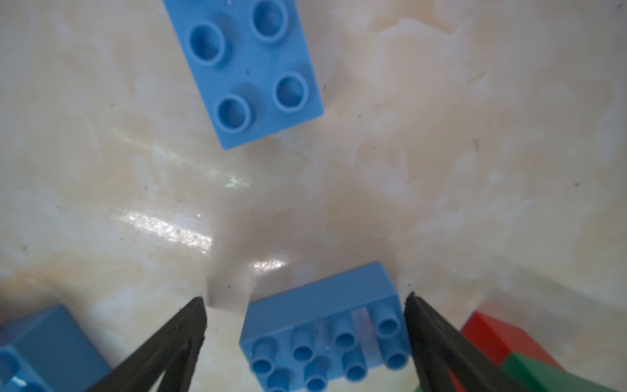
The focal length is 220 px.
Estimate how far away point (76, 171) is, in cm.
8.3
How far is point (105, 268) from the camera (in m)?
0.094
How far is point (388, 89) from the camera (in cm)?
8.0
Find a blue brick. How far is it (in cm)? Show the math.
Pixel: (242, 42)
Opposite edges: (193, 75), (304, 36)
Apparent size = sqrt((304 - 193)^2 + (75 - 36)^2) = 118 px
True size ≈ 3.2 cm
Depth = focal length * true size / apparent size = 220 * 3.2 / 118 = 6.0 cm
